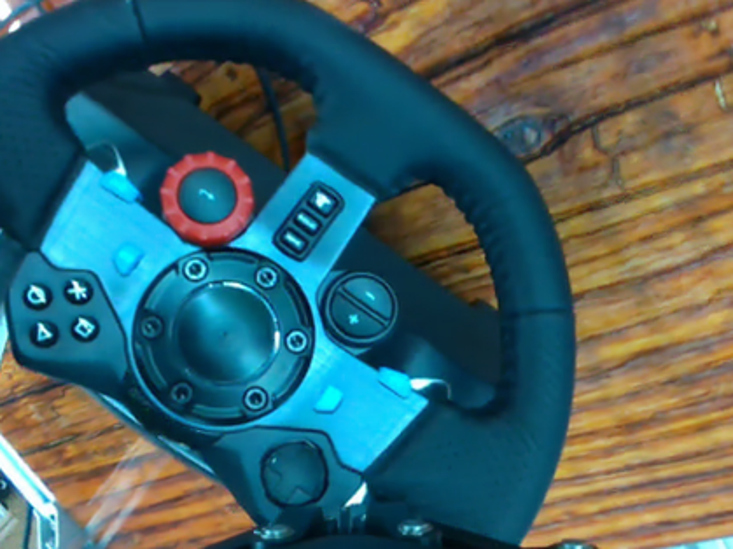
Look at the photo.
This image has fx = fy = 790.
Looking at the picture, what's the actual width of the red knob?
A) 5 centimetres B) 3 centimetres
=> B
